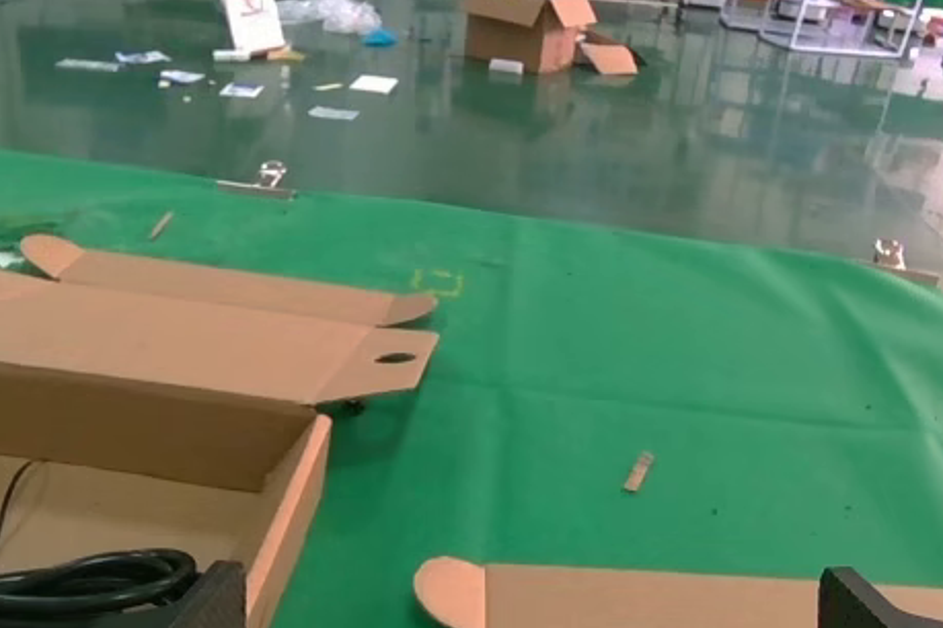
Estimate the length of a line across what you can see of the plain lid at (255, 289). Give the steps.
Actual span ≈ 28.7 cm
Endpoints: (24, 253), (422, 316)
Span in pixels = √((422 - 24)² + (316 - 253)²) = 403 px
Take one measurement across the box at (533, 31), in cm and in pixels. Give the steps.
Actual span ≈ 58.2 cm
Endpoints: (466, 23), (576, 37)
Span in pixels = √((576 - 466)² + (37 - 23)²) = 111 px
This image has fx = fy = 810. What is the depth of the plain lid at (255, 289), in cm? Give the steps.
Distance from the camera = focal length × actual span / span in pixels = 810 × 28.7 / 403 = 57.7 cm
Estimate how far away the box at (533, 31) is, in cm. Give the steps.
Distance from the camera = focal length × actual span / span in pixels = 810 × 58.2 / 111 = 424.7 cm
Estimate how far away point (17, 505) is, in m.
0.378
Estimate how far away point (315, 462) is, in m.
0.355
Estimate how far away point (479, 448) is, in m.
0.453
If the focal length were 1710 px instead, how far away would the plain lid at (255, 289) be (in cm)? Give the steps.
Distance from the camera = focal length × actual span / span in pixels = 1710 × 28.7 / 403 = 121.8 cm
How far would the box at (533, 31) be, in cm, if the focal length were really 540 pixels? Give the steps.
Distance from the camera = focal length × actual span / span in pixels = 540 × 58.2 / 111 = 283.1 cm
